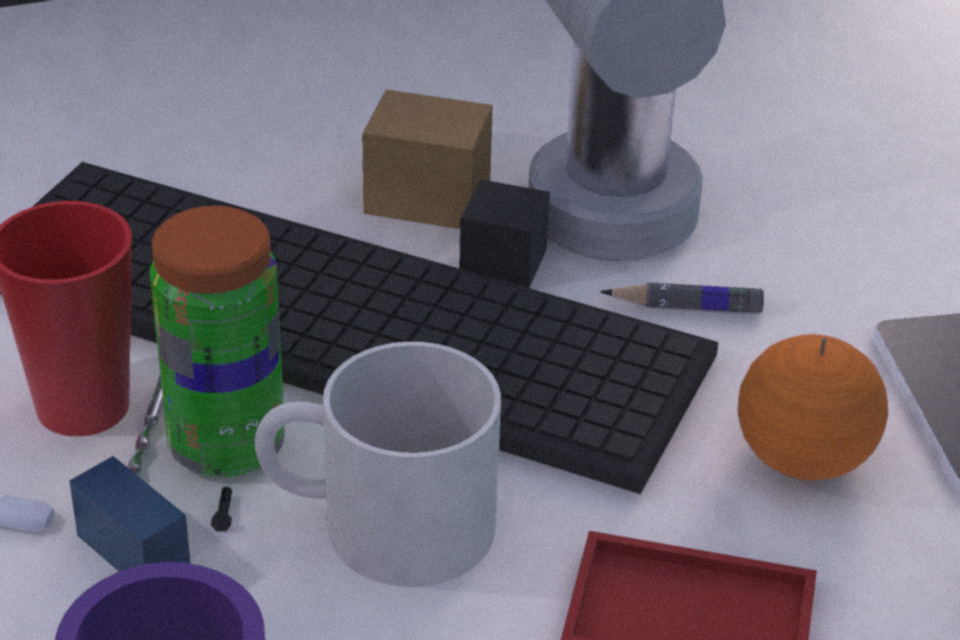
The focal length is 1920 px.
How far is the bolt near (222,515) from me, looking through this camera? I need it in centimeters. Roughly 99.7 cm.
Is the block near (504,232) less than 59 cm from the camera? No.
I need to know: is the marker near (692,297) nearer the camera than the mug near (399,493) is? No.
How much extra distance from the camera does pixel (689,101) have compared with pixel (907,321)? I need it in centimeters. Roughly 20.5 cm.
camera to pixel (64,215) distance pls
I need it in centimeters. Roughly 103.6 cm.
What depth does the camera see pixel (541,419) at? I need it in centimeters. Roughly 105.5 cm.
Estimate how far from the lens pixel (94,221) is. I need it in centimeters. Roughly 103.6 cm.
how far away is pixel (856,415) from the camera in this shot
I need it in centimeters. Roughly 99.8 cm.
